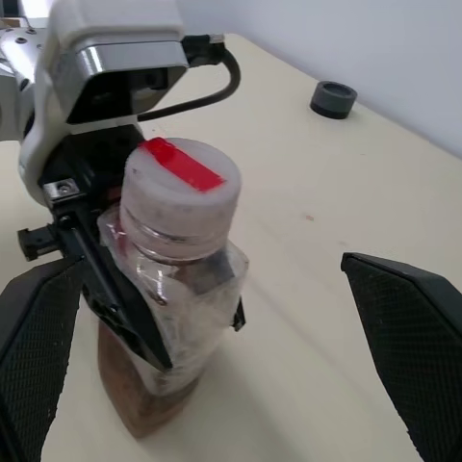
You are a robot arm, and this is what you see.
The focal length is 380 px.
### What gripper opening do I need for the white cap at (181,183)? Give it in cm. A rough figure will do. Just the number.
4

